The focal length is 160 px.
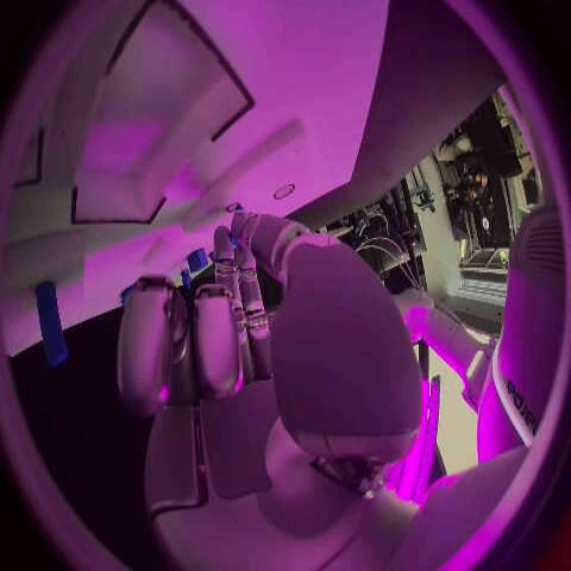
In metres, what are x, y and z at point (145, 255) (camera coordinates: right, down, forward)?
(-0.132, -0.023, 0.120)

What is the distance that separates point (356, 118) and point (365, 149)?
0.220ft

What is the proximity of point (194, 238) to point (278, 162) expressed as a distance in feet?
0.341

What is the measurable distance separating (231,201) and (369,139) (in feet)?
0.459

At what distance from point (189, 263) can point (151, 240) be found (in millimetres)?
67

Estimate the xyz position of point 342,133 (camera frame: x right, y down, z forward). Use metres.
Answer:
(0.046, -0.094, 0.098)

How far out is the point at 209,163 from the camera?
7.5 cm

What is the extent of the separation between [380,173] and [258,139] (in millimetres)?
260

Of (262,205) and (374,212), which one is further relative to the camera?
(374,212)

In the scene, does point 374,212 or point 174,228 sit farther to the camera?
point 374,212

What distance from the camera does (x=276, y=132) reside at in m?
0.076

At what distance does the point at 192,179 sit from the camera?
7.8 centimetres

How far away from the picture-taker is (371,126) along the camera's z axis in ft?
0.324

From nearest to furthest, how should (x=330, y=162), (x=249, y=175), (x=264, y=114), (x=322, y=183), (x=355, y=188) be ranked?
(x=264, y=114)
(x=249, y=175)
(x=330, y=162)
(x=322, y=183)
(x=355, y=188)

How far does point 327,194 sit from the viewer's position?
0.782 feet

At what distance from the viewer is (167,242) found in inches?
4.85

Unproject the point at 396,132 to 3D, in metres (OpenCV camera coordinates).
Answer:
(0.122, -0.130, 0.115)

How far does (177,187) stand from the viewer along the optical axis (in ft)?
0.252

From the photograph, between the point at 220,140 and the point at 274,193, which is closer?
the point at 220,140

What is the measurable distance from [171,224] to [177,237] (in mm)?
24

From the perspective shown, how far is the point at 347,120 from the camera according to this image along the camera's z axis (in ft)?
0.279

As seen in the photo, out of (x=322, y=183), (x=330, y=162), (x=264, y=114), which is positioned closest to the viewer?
(x=264, y=114)

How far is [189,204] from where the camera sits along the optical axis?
9.8 centimetres
